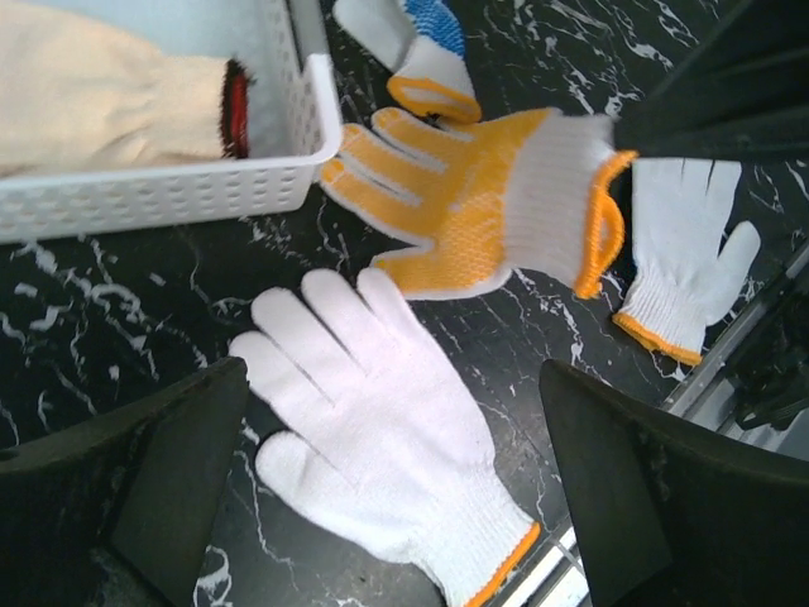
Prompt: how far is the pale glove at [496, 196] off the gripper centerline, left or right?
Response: right: 5.1 cm

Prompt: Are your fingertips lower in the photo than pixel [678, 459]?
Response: no

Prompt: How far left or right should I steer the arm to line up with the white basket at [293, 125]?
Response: left: 6.6 cm

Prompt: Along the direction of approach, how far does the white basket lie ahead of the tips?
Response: about 21.4 cm

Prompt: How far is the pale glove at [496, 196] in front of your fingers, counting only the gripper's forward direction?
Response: about 12.3 cm

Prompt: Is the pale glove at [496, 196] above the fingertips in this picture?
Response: yes

